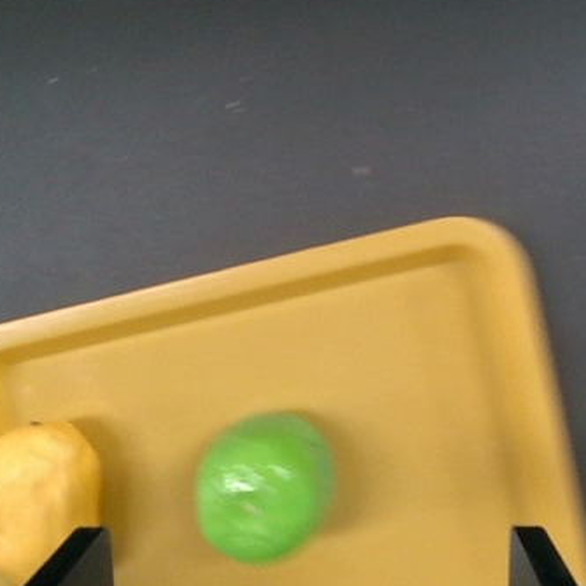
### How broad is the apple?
71 millimetres

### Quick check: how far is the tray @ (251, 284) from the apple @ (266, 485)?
105 millimetres

